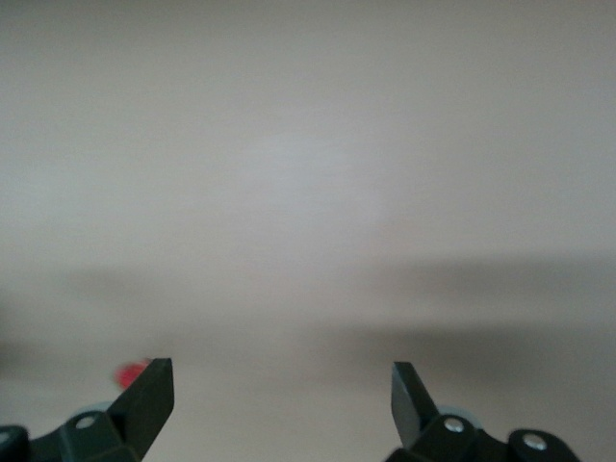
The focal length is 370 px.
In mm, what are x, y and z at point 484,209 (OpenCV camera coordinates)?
(142, -19, 302)

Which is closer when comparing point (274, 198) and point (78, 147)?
point (274, 198)

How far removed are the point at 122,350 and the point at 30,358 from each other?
0.409 feet

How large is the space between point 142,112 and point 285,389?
0.304 meters

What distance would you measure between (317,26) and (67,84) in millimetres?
269

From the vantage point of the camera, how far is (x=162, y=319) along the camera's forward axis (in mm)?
375

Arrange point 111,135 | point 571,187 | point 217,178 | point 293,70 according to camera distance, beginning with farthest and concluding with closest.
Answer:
point 111,135 > point 217,178 > point 293,70 > point 571,187

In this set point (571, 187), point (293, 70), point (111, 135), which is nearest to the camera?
point (571, 187)

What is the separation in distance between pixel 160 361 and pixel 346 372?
0.225 metres

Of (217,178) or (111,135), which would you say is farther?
(111,135)

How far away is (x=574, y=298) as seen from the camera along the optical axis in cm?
29.1

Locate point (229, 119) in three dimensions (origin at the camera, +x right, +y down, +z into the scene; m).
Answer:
(-0.076, -0.105, 0.347)

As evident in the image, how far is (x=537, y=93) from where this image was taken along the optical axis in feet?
0.948

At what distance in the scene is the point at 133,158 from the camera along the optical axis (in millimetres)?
373

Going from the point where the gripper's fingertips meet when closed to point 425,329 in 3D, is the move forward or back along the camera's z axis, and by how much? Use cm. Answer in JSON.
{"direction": "forward", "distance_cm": 15.3}

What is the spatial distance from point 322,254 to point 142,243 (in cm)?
18.6

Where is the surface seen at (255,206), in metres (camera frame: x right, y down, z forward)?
(-0.051, -0.024, 0.346)

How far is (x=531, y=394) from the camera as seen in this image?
30.1cm

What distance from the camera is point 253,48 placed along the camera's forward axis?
33.9cm

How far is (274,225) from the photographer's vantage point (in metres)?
0.342

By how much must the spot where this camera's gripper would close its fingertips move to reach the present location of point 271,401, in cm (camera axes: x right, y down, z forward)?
(-2.6, 10.2, 18.9)

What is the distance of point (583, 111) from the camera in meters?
0.283

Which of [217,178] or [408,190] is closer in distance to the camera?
[408,190]

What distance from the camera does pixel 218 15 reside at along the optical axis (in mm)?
344

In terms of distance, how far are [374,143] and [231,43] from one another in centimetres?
16.4

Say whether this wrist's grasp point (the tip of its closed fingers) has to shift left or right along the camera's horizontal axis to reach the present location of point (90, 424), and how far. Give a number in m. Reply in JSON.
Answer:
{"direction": "left", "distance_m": 0.051}

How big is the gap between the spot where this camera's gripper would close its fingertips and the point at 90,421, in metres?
0.078
